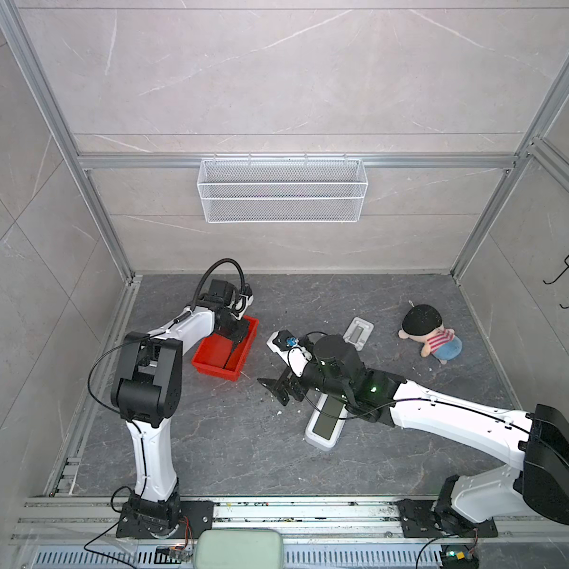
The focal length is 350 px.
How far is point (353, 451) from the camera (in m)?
0.847
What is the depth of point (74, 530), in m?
0.742
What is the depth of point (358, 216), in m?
0.959
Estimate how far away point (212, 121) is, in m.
0.874
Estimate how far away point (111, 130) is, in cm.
89.7
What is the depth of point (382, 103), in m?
0.839
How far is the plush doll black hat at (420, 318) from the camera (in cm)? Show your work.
Edges: (402, 325), (439, 312)
Physical size ≈ 11.0 cm
Size in the image = √((439 - 402)² + (325 - 312)²) = 39 px
Distance = focal length × physical size / size in the image = 350 × 11.0 / 39 = 98.7 cm
